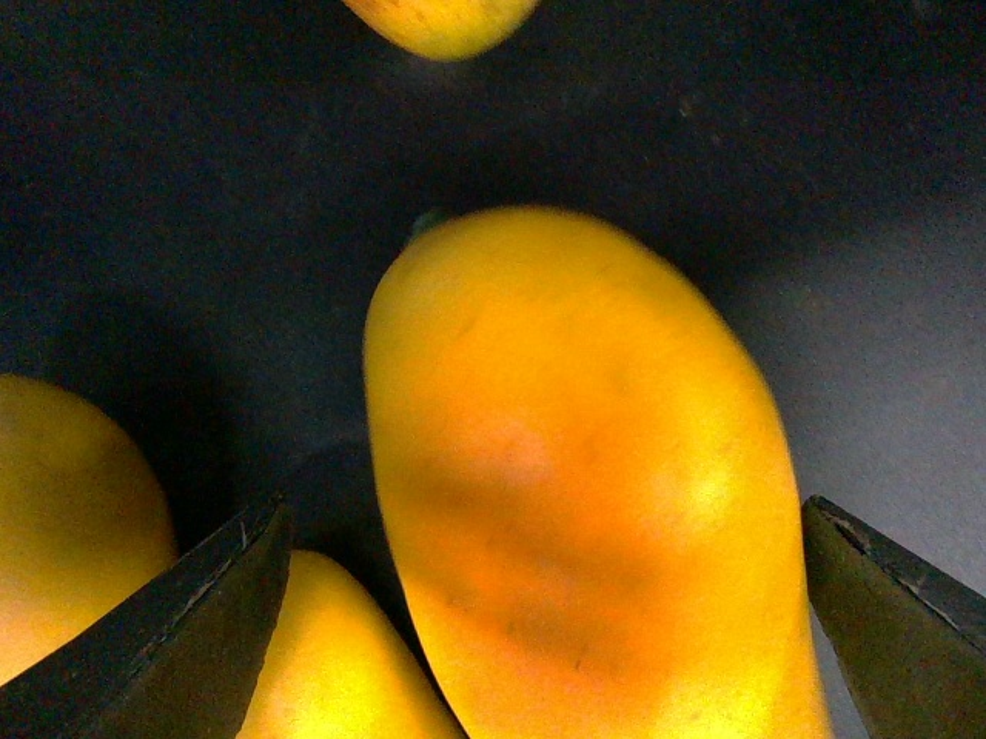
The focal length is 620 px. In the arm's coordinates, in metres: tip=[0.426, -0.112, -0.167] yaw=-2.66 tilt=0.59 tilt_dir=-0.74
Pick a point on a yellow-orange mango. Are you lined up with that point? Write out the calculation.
Yellow-orange mango: at (586, 494)
Where the gripper would land: (541, 514)
Offset right in the image ≈ 0.009 m
Offset up in the image ≈ 0.008 m
Image right, in the arm's axes = (cos(yaw), sin(yaw)) = (cos(-2.66), sin(-2.66)) = (-0.886, -0.463)
Image up, in the arm's axes = (-sin(yaw), cos(yaw)) = (0.463, -0.886)
Move = offset right × image right + offset up × image up = 0.009 × (-0.886, -0.463) + 0.008 × (0.463, -0.886) = (-0.004, -0.011) m
Target = tip + move = (0.426, -0.112) + (-0.004, -0.011) = (0.422, -0.123) m
Distance to move = √((-0.004)² + (-0.011)²) = 0.012 m
Lined up (within 0.02 m)? 0.012 < 0.02, so yes
